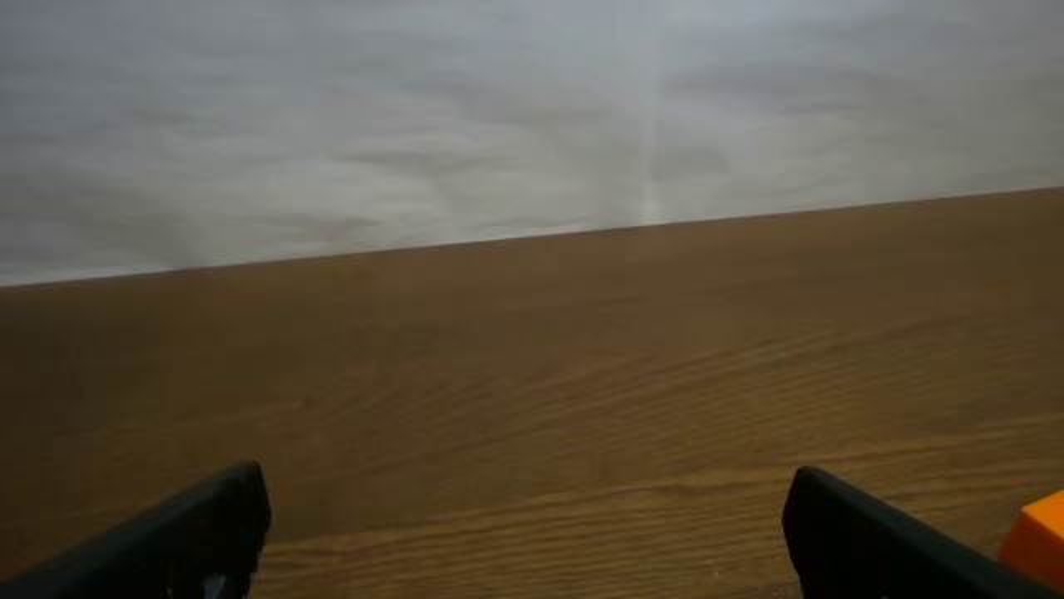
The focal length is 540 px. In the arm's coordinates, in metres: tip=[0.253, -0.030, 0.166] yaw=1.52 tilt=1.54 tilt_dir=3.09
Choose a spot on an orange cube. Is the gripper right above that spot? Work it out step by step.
Orange cube: at (1038, 533)
Where the gripper would land: below the picture
Offset right in the picture ≈ 0.195 m
Offset up in the picture ≈ 0.087 m
Picture right, in the arm's axes = (cos(yaw), sin(yaw)) = (cos(1.52), sin(1.52)) = (0.051, 0.999)
Picture up, in the arm's axes = (-sin(yaw), cos(yaw)) = (-0.999, 0.051)
Move = offset right × picture right + offset up × picture up = 0.195 × (0.051, 0.999) + 0.087 × (-0.999, 0.051) = (-0.077, 0.199) m
Target = tip + move = (0.253, -0.030) + (-0.077, 0.199) = (0.176, 0.169) m
Length of the move = √((-0.077)² + 0.199²) = 0.213 m
Lined up (within 0.02 m)? 0.213 ≥ 0.02, so no
